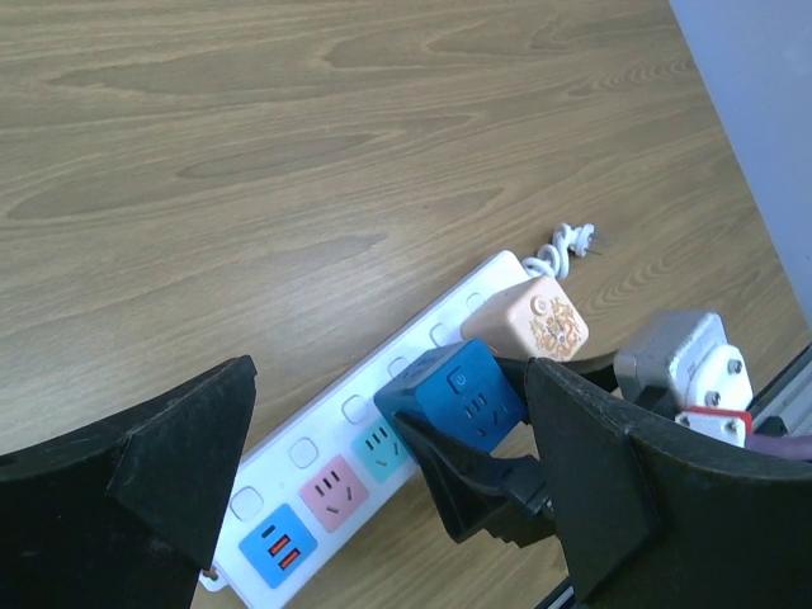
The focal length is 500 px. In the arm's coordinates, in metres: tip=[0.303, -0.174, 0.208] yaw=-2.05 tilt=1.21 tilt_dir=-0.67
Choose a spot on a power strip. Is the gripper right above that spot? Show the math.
Power strip: at (317, 478)
Where the gripper would land: (264, 412)
Error right in the picture ~ 0.030 m
Error up in the picture ~ -0.041 m
Picture right, in the arm's axes = (cos(yaw), sin(yaw)) = (cos(-2.05), sin(-2.05)) = (-0.461, -0.887)
Picture up, in the arm's axes = (-sin(yaw), cos(yaw)) = (0.887, -0.461)
Move = error right * picture right + error up * picture up = 0.030 * (-0.461, -0.887) + (-0.041) * (0.887, -0.461) = (-0.050, -0.008) m
Goal = tip + move = (0.303, -0.174) + (-0.050, -0.008) = (0.253, -0.182) m
Length of the move = sqrt((-0.050)**2 + (-0.008)**2) = 0.051 m
Lined up (within 0.02 m)? 0.051 >= 0.02, so no
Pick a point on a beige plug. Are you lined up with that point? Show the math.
Beige plug: at (528, 320)
Where the gripper would land: (264, 412)
Error right in the picture ~ 0.149 m
Error up in the picture ~ 0.057 m
Picture right, in the arm's axes = (cos(yaw), sin(yaw)) = (cos(-2.05), sin(-2.05)) = (-0.461, -0.887)
Picture up, in the arm's axes = (-sin(yaw), cos(yaw)) = (0.887, -0.461)
Move = error right * picture right + error up * picture up = 0.149 * (-0.461, -0.887) + 0.057 * (0.887, -0.461) = (-0.018, -0.158) m
Goal = tip + move = (0.303, -0.174) + (-0.018, -0.158) = (0.285, -0.332) m
Length of the move = sqrt((-0.018)**2 + (-0.158)**2) = 0.159 m
Lined up (within 0.02 m)? 0.159 >= 0.02, so no
